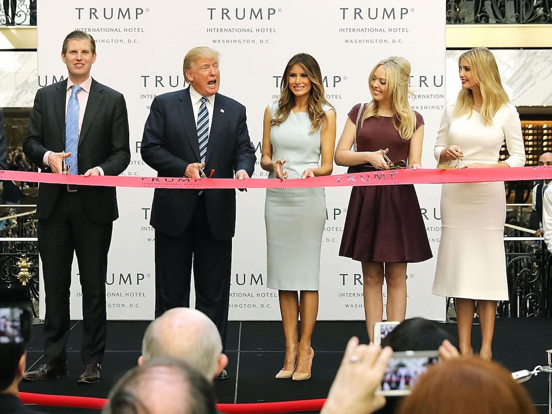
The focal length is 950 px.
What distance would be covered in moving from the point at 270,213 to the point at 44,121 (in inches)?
54.5

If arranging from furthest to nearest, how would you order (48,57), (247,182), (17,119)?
(17,119) → (48,57) → (247,182)

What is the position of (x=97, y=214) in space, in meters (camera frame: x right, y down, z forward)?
(-0.98, 0.04, 5.15)

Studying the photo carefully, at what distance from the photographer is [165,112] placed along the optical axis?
5.47 m

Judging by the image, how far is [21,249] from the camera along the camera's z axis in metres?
8.69

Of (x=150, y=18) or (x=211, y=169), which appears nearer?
(x=211, y=169)

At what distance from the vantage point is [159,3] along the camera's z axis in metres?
7.03

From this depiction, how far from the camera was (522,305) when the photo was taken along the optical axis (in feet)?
27.5

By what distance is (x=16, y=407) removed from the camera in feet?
7.53

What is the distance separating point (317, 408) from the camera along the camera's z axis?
434 centimetres

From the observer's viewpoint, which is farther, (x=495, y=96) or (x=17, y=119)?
(x=17, y=119)

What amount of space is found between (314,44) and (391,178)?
2236 mm

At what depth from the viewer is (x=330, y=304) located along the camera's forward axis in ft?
23.7

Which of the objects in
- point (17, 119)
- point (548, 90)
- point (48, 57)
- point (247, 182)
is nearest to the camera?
point (247, 182)

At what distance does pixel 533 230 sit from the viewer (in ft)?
30.4

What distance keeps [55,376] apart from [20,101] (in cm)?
959

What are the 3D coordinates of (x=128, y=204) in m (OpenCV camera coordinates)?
(-1.11, -0.02, 7.10)

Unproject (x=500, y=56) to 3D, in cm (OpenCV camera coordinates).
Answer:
(329, -221, 1398)

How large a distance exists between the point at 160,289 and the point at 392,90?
1733mm

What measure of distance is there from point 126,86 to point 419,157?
8.62ft

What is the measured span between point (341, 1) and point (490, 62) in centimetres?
219

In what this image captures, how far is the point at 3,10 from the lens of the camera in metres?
14.1

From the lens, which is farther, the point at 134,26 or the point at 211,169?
the point at 134,26
